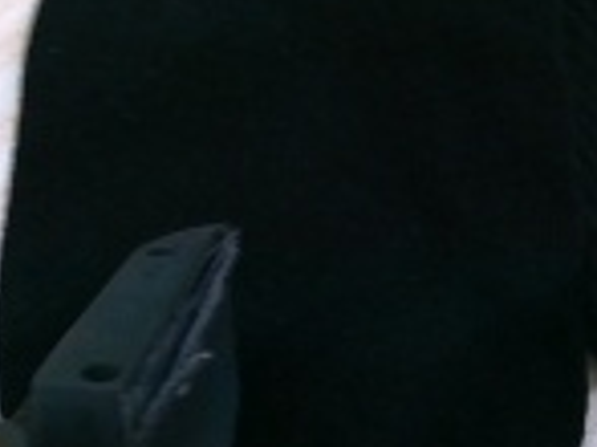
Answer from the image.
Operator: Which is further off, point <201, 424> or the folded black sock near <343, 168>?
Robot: The folded black sock near <343, 168>
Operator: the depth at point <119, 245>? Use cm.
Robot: 11.5 centimeters
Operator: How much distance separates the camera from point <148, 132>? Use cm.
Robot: 12.3 centimeters
